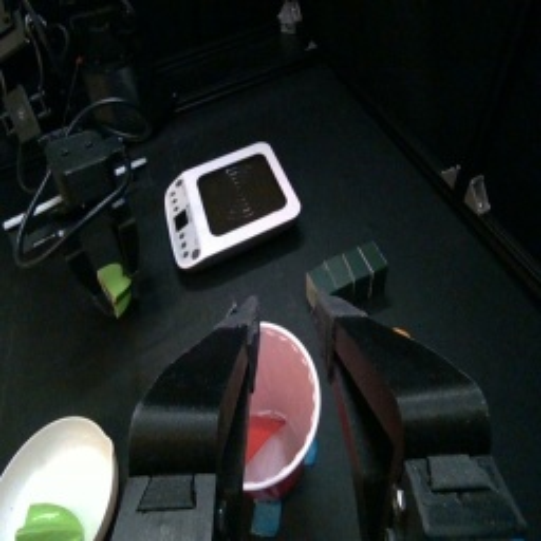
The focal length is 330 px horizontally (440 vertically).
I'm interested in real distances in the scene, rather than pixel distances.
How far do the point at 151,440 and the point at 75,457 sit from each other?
35.3 cm

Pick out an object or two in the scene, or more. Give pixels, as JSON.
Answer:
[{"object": "red cup", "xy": [275, 425]}, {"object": "dark block", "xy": [351, 277]}]

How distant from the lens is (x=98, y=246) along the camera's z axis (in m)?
0.500

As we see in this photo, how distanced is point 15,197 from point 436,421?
2.425ft

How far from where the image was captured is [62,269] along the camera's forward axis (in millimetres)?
491

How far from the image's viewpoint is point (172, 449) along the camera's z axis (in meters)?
0.061

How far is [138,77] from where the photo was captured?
600mm

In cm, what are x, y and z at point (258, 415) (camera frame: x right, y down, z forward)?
(-1.4, 11.2, 33.9)

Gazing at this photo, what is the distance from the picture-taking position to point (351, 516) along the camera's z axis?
29.8 centimetres

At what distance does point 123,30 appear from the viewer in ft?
1.825

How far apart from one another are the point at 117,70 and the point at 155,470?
635mm

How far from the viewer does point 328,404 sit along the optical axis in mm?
357

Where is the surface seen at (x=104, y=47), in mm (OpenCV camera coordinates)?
(-283, -280, 555)

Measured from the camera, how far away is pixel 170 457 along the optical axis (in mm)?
61

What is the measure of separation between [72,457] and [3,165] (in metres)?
0.513
